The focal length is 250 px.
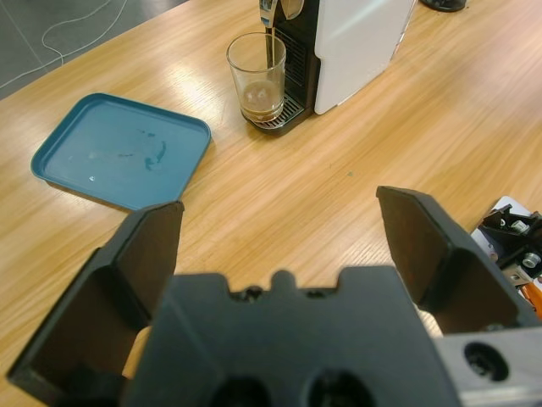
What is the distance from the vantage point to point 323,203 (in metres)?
0.350

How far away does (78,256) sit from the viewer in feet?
1.061

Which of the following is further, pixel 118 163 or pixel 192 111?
pixel 192 111

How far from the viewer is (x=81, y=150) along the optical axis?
38.4 cm

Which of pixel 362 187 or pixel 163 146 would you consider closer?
pixel 362 187

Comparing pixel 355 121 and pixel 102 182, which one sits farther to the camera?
pixel 355 121

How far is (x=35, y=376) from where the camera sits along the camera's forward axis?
0.163ft

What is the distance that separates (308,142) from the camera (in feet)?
1.277

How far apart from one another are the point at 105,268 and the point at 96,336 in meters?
0.018

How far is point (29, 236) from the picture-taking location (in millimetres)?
334

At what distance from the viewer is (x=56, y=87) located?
436 mm

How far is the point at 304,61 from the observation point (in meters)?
0.317

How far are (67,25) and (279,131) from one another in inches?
91.74

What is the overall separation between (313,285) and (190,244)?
0.166 meters

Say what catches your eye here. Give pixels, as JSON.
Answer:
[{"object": "glass", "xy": [257, 75]}]

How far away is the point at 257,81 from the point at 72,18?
2.396 metres

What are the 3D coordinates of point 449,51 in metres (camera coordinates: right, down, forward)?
(0.325, -0.317, 0.465)

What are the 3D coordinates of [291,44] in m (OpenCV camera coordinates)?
(0.019, -0.220, 0.315)
